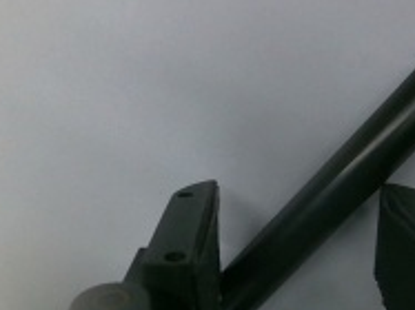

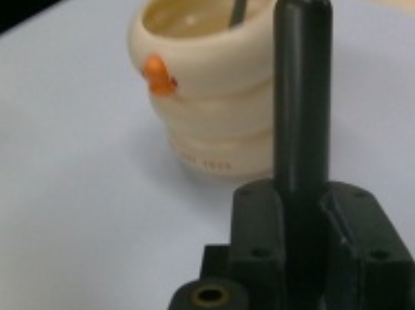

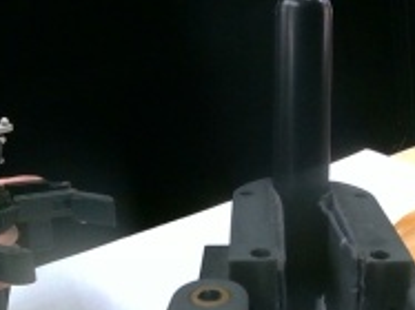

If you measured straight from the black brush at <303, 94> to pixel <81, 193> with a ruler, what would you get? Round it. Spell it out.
Thirty-five centimetres.
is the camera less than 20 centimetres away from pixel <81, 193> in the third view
Nope.
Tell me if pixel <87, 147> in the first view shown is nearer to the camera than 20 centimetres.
Yep.
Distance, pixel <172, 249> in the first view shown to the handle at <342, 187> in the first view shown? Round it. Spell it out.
Five centimetres.
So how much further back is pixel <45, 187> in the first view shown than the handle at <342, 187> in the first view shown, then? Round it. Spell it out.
Three centimetres.
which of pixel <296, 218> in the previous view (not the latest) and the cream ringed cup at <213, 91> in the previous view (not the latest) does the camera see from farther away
The cream ringed cup at <213, 91> in the previous view (not the latest).
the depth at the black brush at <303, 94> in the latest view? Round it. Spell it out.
Eight centimetres.
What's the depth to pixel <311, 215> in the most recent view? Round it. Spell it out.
Nine centimetres.
